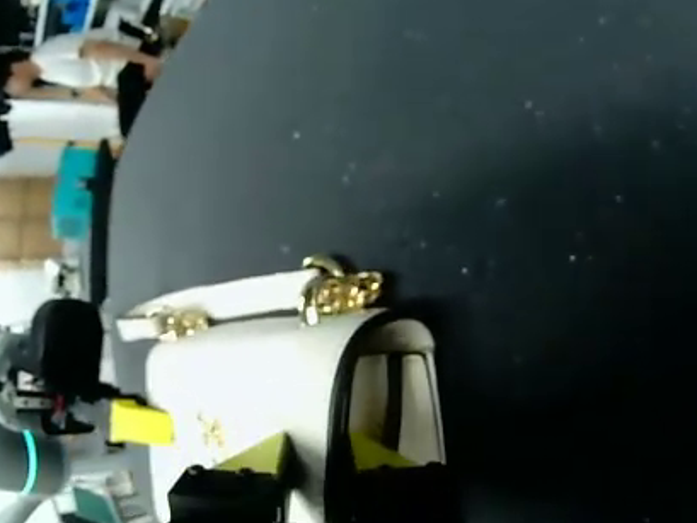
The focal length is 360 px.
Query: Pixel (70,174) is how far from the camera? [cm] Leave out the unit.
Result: 108.1
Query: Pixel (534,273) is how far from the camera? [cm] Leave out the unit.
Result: 8.6
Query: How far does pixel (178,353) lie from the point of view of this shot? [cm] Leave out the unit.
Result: 18.1
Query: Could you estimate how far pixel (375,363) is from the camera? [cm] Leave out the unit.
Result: 10.9
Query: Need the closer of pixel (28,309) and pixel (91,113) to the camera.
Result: pixel (28,309)
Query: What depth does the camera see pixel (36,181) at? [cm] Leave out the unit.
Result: 221.2
